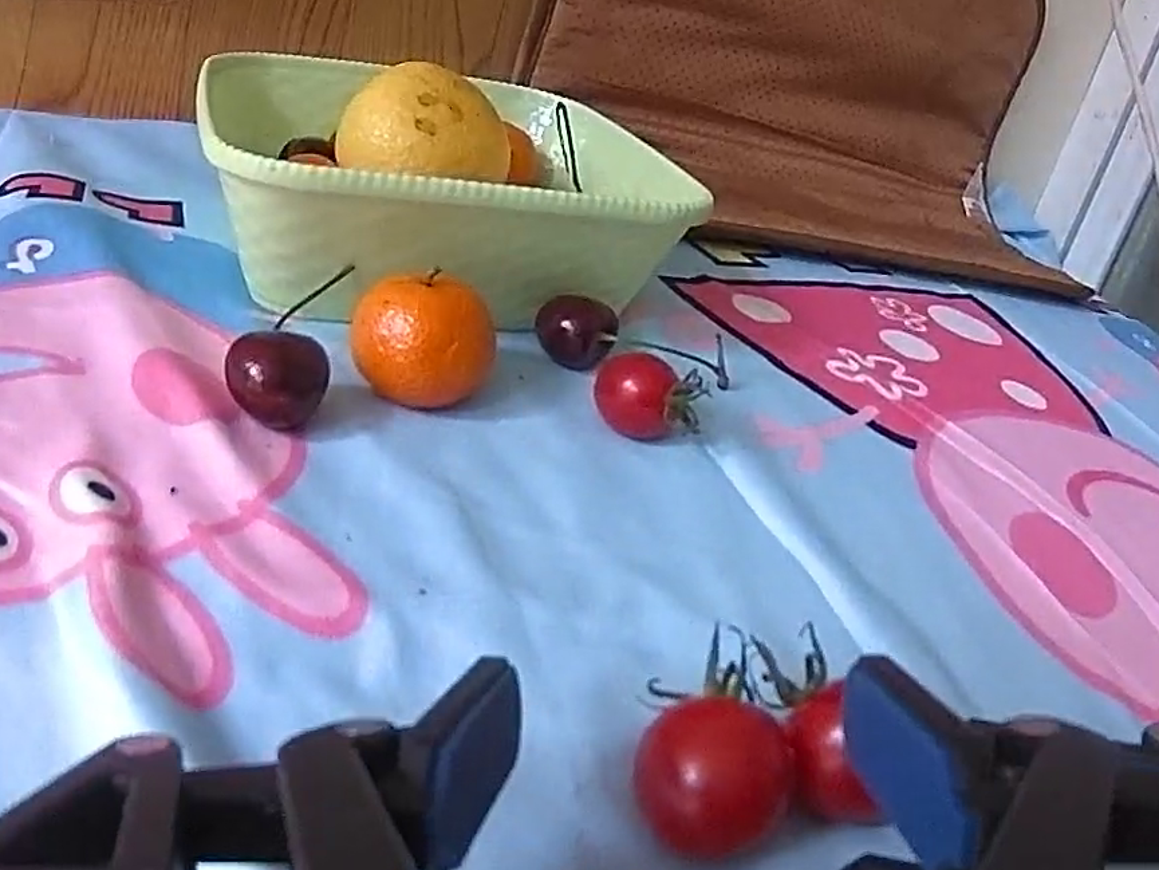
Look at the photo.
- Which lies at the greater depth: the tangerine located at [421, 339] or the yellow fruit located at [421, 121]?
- The yellow fruit.
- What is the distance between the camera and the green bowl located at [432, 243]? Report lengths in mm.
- 287 mm.
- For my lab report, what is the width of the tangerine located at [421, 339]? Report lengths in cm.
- 4.1 cm.
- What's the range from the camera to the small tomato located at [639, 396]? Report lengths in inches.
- 11.2 in.
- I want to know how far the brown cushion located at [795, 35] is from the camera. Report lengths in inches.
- 23.5 in.
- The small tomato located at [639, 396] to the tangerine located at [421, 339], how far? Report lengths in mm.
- 65 mm.
